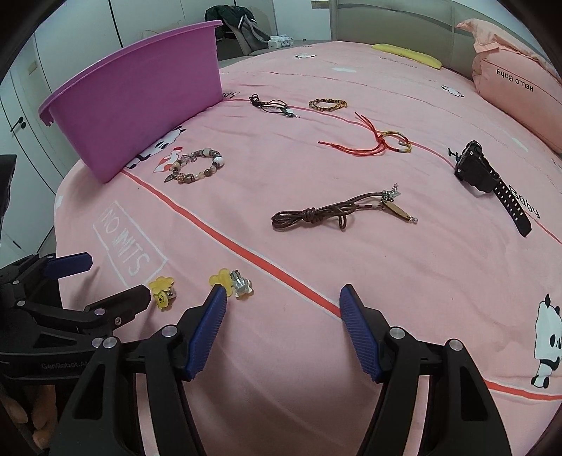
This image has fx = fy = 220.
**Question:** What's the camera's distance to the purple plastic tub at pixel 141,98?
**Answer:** 22.7 cm

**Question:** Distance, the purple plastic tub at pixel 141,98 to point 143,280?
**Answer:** 28.5 cm

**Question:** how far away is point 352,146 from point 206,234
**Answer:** 18.4 cm

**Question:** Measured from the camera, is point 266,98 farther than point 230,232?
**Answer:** yep

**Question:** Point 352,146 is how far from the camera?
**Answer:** 22.2 cm

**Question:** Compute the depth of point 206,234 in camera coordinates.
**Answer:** 16.6 cm

